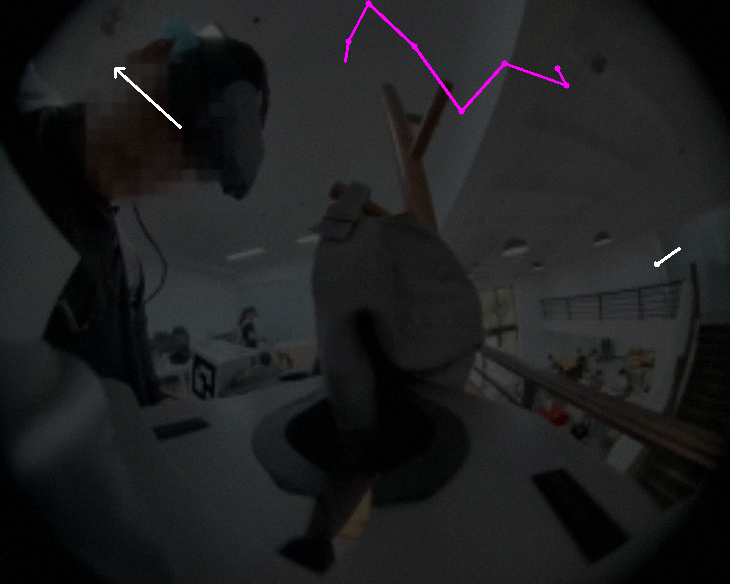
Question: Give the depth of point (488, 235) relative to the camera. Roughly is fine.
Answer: 428cm

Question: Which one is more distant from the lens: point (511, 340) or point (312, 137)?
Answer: Point (511, 340)

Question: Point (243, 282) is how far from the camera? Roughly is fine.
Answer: 452cm

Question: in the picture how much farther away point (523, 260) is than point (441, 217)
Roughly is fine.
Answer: 328cm

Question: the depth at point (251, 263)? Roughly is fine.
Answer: 449cm

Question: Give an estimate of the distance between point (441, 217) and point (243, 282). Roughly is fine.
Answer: 525cm

